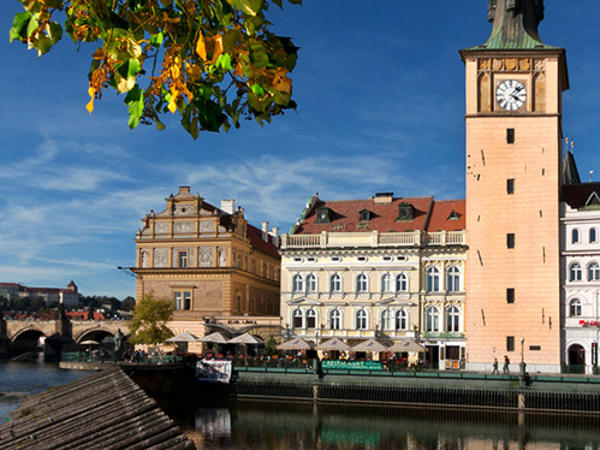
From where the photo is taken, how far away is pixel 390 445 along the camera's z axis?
34.4 meters

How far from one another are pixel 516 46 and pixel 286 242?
22.0 meters

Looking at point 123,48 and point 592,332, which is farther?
point 592,332

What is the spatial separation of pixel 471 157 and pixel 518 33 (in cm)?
967

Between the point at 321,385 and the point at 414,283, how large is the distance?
12.8 m

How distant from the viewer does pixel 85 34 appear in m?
3.99

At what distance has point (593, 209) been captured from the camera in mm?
52731

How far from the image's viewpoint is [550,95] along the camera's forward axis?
54323 mm

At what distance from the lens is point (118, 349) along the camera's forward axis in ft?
198

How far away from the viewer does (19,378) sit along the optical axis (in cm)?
6631

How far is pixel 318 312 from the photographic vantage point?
60.4 m

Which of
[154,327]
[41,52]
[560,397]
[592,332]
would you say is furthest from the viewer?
[154,327]

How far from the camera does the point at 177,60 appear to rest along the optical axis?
13.0ft

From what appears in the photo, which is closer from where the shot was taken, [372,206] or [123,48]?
[123,48]

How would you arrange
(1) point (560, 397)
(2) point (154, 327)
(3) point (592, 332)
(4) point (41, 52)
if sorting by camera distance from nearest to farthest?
(4) point (41, 52), (1) point (560, 397), (3) point (592, 332), (2) point (154, 327)

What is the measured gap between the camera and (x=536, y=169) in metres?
54.0

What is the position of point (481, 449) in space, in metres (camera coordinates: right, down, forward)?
(7.40, 9.03, 33.65)

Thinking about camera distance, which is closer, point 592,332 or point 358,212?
point 592,332

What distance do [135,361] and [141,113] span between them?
51218mm

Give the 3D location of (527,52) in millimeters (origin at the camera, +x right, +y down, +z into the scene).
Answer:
(15810, -11977, 54971)

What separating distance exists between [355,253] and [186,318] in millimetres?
16812

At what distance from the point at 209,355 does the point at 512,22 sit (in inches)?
1241

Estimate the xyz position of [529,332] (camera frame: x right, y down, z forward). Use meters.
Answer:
(15.02, 6.97, 53.26)
